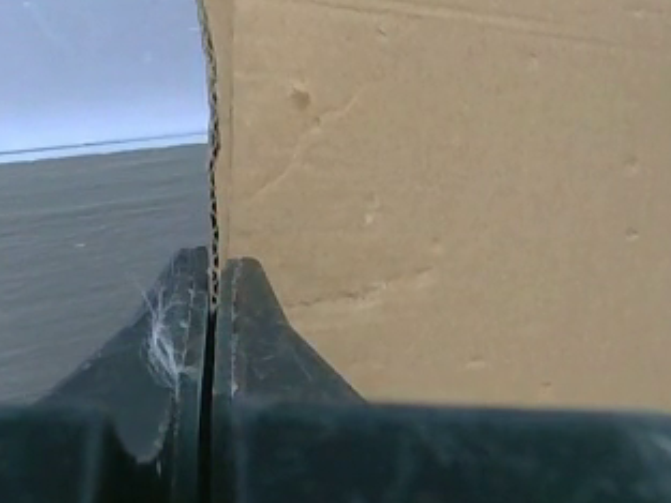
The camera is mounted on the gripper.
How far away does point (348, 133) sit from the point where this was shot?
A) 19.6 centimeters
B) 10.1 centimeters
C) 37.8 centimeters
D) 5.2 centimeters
A
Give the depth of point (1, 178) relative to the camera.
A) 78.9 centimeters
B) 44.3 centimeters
B
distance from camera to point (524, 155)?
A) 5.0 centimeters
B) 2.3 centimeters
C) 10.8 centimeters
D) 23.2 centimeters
D
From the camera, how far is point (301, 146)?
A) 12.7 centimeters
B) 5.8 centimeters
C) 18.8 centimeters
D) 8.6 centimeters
C
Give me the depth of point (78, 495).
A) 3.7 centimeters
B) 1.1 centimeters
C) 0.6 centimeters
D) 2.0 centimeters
A
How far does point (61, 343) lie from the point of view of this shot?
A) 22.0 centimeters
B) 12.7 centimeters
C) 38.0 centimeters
C
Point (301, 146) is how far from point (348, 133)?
1.4 centimeters
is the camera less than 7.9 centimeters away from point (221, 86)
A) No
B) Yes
A
